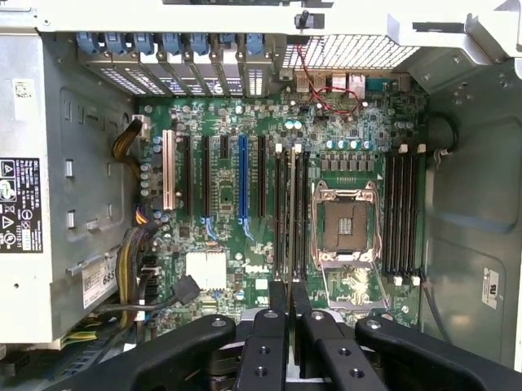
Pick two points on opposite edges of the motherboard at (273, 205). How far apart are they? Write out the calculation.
Real size ≈ 31.9 cm
Endpoints: (136, 209), (422, 201)
Size in the image = √((422 − 136)² + (209 − 201)²) = 286 px
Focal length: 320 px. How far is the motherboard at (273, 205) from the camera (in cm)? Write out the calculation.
Depth = focal length × real size / size in the image = 320 × 31.9 / 286 = 35.7 cm
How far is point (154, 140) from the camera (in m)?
0.35
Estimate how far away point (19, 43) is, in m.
0.21
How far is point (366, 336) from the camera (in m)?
0.10
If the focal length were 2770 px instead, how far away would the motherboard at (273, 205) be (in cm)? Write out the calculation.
Depth = focal length × real size / size in the image = 2770 × 31.9 / 286 = 309.0 cm
